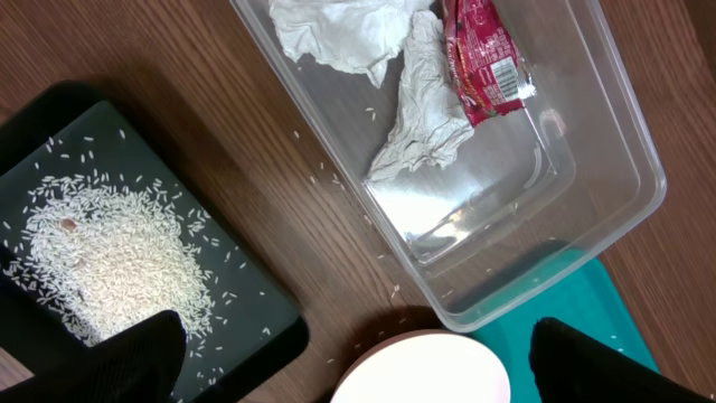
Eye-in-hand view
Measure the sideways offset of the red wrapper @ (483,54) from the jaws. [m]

For the red wrapper @ (483,54): 0.096 m right.

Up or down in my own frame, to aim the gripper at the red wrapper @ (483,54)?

It's up.

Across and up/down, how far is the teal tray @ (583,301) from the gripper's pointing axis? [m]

Shift 0.236 m right and 0.189 m down.

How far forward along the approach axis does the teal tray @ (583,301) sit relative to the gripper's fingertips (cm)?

I'd say 22.6 cm.

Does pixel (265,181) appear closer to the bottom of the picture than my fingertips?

No.

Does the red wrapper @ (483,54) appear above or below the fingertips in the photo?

The red wrapper @ (483,54) appears above the fingertips in the photo.

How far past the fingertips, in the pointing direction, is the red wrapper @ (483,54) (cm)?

Approx. 23.1 cm.

